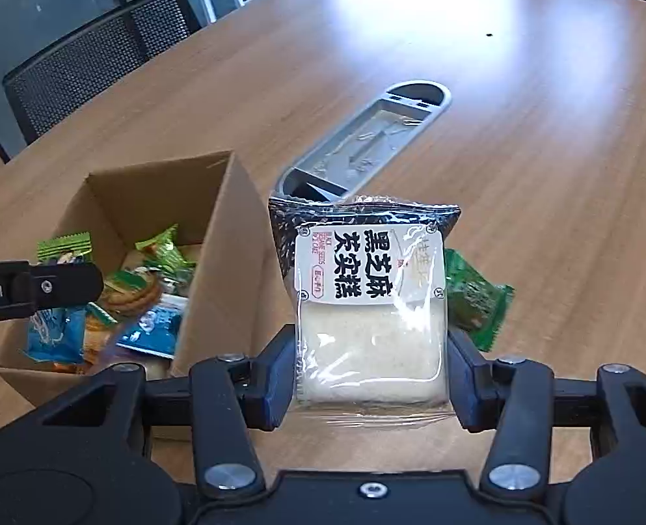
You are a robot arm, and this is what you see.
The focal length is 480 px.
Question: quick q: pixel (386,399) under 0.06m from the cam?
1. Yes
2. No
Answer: 2.

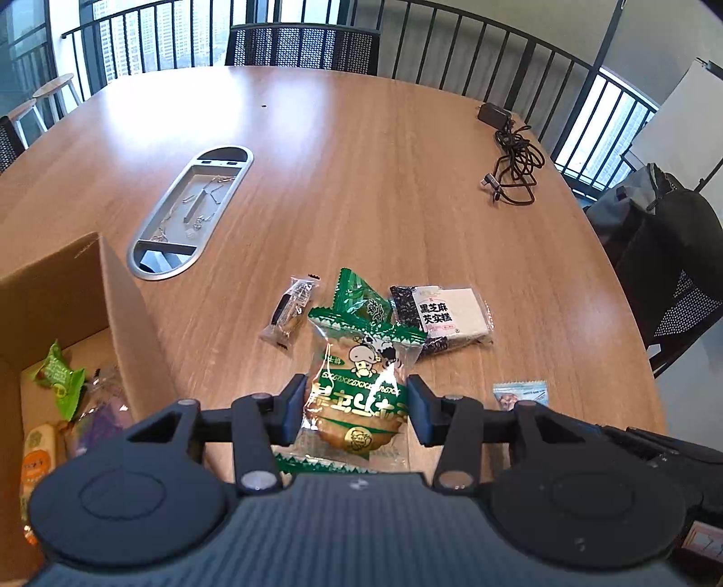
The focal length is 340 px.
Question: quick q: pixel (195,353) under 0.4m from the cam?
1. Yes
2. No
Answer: 1.

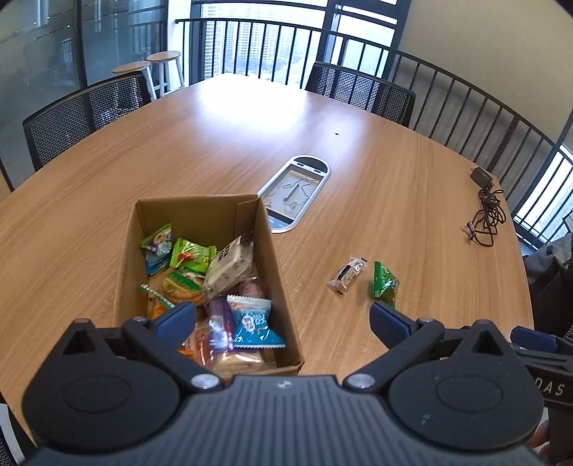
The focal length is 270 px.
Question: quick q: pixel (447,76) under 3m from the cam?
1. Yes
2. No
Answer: 1.

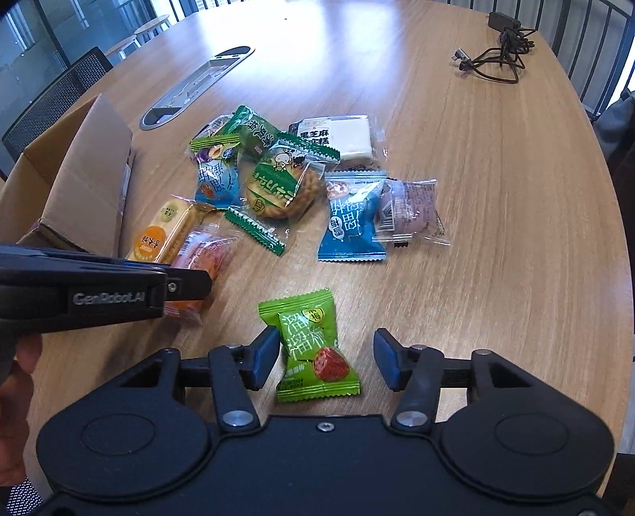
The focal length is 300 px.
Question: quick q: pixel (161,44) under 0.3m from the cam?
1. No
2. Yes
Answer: 1.

